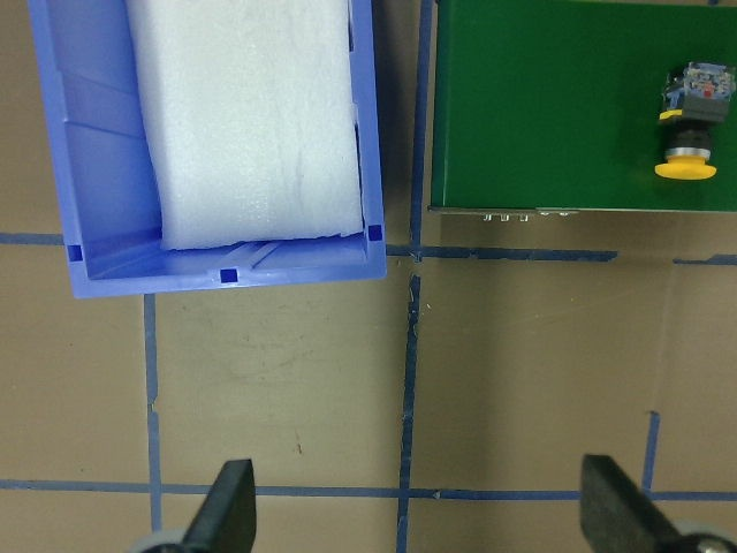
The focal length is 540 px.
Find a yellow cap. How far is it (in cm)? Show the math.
Pixel: (684, 167)
Edges: (655, 167), (715, 167)
Apparent size = 715 - 655 = 60 px
Real size ≈ 4.3 cm
Distance from the camera = focal length * real size / apparent size = 540 * 4.3 / 60 = 38.7 cm
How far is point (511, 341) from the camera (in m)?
0.505
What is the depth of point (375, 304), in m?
0.495
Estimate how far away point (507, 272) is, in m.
0.493
